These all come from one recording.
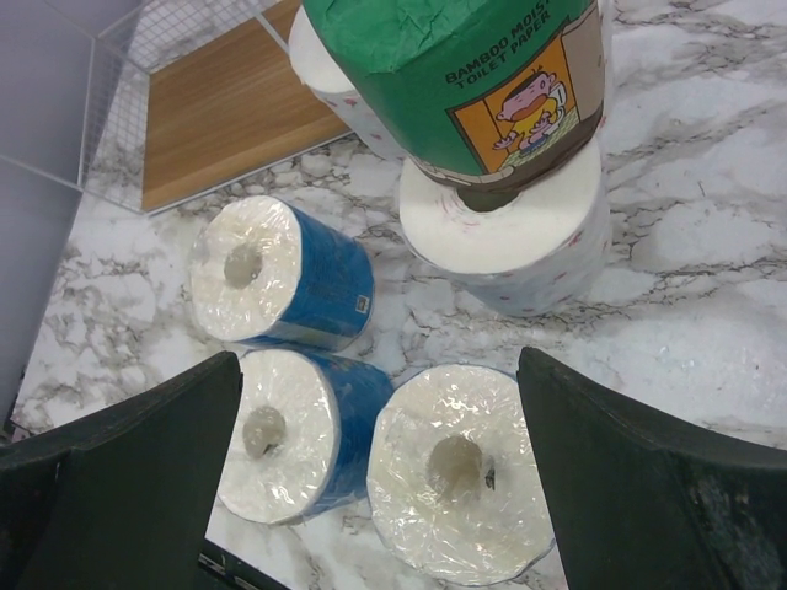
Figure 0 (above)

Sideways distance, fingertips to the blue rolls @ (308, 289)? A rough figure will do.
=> 5 centimetres to the left.
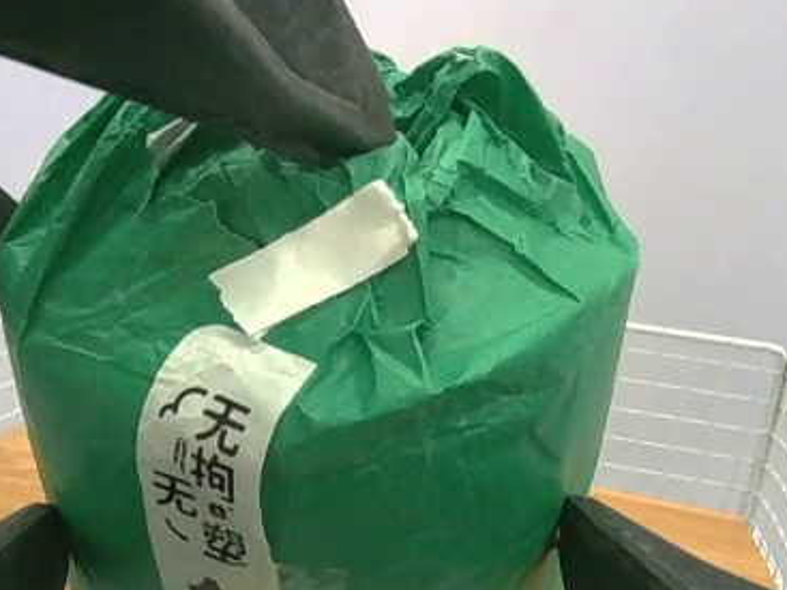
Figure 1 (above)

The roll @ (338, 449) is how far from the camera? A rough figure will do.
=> Approx. 10 centimetres.
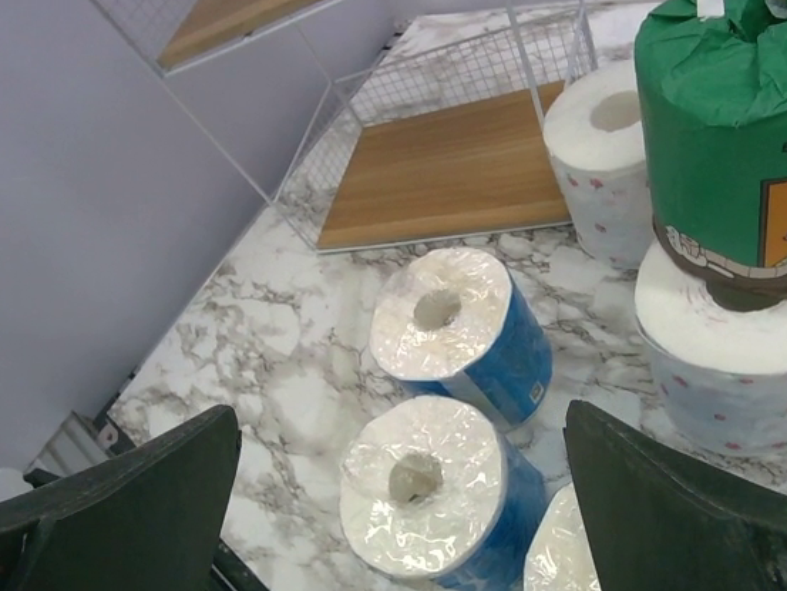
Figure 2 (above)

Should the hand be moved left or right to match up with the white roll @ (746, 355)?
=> Right.
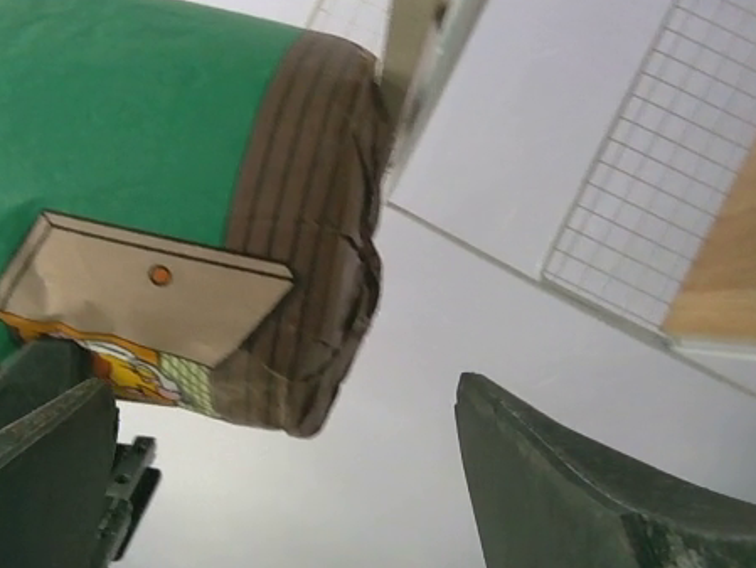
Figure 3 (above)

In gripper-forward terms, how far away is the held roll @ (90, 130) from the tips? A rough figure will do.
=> Approx. 5 centimetres.
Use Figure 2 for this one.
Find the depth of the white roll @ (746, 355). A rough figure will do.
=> Approx. 27 centimetres.
